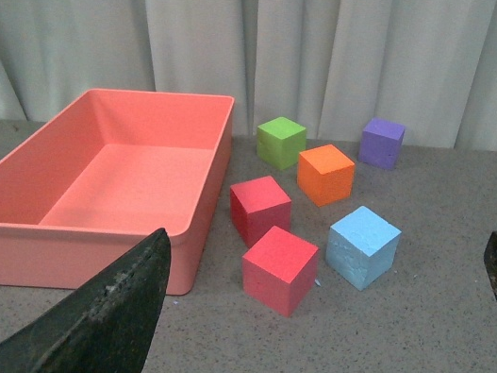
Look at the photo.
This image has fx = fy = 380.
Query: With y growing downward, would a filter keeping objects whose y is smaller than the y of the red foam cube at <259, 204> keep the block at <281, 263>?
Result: no
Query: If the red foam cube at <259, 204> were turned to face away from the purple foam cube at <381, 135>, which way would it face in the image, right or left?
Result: left
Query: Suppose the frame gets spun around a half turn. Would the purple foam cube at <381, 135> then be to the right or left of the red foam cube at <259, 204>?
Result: left
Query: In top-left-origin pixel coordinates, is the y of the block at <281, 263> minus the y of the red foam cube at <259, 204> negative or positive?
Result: positive
